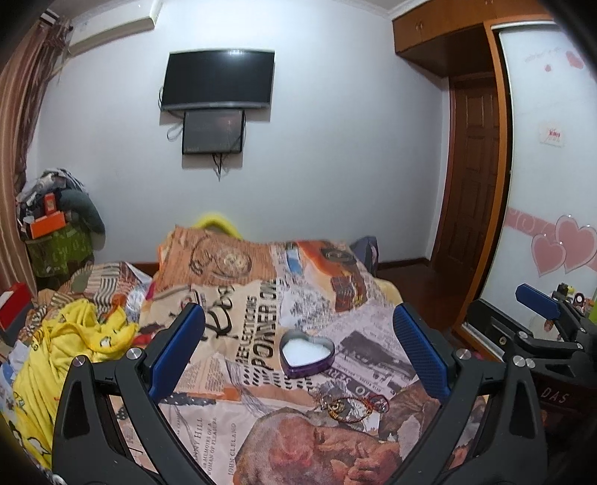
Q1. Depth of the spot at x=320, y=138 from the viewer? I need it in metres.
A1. 1.51

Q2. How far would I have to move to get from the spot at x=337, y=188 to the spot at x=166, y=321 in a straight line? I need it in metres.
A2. 1.46

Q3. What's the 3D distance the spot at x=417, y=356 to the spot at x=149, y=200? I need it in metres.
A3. 1.67

